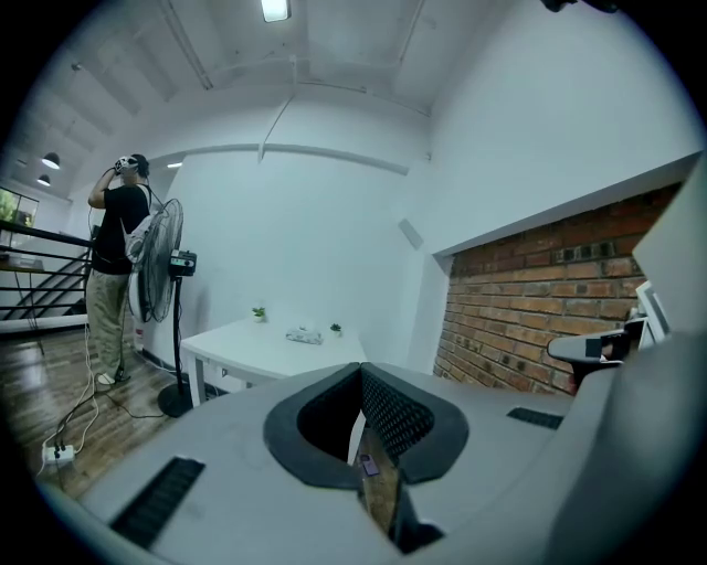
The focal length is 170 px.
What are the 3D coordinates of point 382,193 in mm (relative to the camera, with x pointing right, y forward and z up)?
(202, 1173, 676)

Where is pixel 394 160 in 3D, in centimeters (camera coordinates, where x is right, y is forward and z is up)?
(30.6, 113.0, 96.6)

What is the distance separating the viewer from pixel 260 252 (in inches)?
41.49

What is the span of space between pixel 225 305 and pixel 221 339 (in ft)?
1.834

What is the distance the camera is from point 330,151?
109.1 centimetres

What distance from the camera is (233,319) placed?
1.011 metres

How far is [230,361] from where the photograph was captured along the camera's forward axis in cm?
46.0

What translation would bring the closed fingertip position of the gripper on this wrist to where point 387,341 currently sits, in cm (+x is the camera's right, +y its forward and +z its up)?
(21.0, 101.7, -36.5)

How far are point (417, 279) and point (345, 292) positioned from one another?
0.485m

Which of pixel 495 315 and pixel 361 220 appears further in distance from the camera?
pixel 361 220

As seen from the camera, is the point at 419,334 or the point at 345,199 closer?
the point at 419,334

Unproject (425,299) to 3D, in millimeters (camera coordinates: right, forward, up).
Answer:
(439, 1003, -109)

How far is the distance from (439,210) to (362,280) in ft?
2.305

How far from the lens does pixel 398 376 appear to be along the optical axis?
87mm

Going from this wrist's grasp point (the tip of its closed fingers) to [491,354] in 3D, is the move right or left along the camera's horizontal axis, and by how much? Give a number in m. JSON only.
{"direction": "right", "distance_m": 0.583}

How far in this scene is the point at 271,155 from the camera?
1.080 m

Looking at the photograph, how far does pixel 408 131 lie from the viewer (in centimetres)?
115.8

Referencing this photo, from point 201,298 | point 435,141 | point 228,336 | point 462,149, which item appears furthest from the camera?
point 435,141

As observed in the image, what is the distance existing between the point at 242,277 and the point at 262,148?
1.051m

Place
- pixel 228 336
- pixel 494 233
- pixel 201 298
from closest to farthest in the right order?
pixel 494 233 < pixel 228 336 < pixel 201 298

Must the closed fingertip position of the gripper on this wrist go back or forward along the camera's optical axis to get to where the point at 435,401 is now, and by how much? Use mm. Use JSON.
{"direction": "back", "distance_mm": 50}

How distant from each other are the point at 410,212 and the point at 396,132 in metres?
0.845

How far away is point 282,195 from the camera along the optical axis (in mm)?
1083

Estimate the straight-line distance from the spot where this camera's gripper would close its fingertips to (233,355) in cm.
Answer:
62.6

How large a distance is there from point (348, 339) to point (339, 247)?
0.614 metres

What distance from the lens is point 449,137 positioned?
894 millimetres

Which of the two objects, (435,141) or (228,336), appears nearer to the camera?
(228,336)
